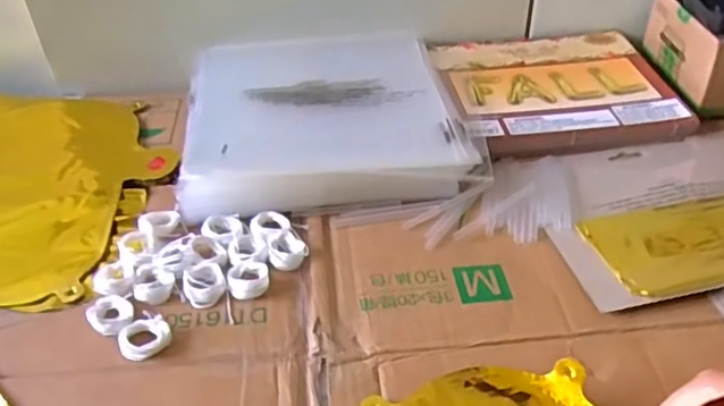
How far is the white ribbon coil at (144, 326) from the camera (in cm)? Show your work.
Endpoints: (122, 355), (166, 320)
Actual size ≈ 3.4 cm
Size in the image = √((166 - 122)² + (355 - 320)²) = 56 px
Focal length ≈ 690 px
Distance = focal length · actual size / size in the image = 690 · 3.4 / 56 = 41.9 cm
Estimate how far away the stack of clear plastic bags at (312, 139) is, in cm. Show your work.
Endpoints: (179, 175), (486, 145)
Actual size ≈ 26.3 cm
Size in the image = √((486 - 179)² + (175 - 145)²) = 308 px
Distance = focal length · actual size / size in the image = 690 · 26.3 / 308 = 58.9 cm
